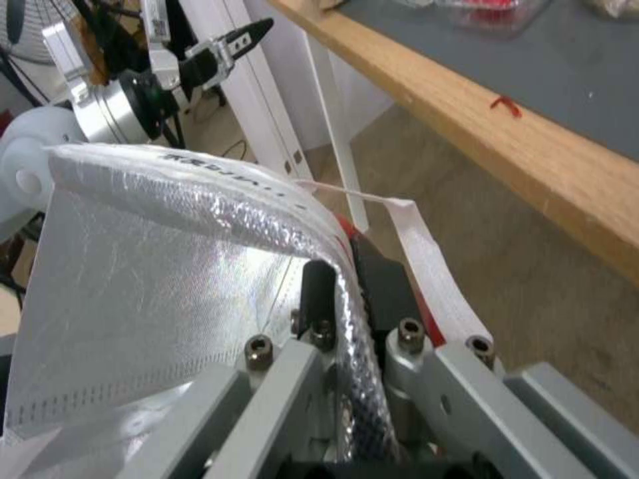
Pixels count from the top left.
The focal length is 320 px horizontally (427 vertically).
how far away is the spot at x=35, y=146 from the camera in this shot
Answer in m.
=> 0.343 m.
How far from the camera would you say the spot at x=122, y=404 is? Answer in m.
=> 0.176 m.
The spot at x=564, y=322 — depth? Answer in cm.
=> 80.4 cm.
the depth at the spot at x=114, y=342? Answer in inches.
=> 7.0 in.
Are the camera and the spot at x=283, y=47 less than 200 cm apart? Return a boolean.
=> True
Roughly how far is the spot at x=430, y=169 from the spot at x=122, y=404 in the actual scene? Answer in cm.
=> 123.3 cm.
